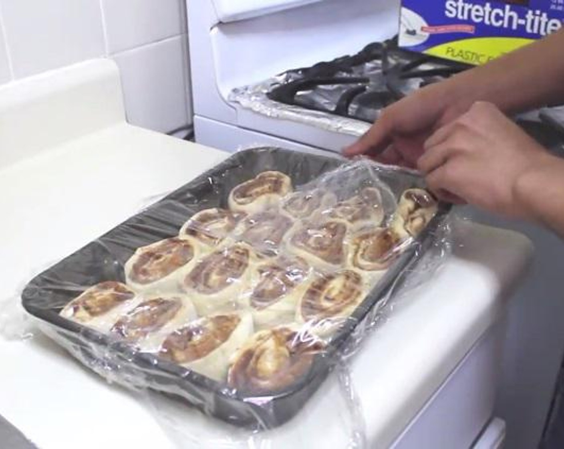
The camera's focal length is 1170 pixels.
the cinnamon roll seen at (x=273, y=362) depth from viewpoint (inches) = 36
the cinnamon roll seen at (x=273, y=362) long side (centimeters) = 8
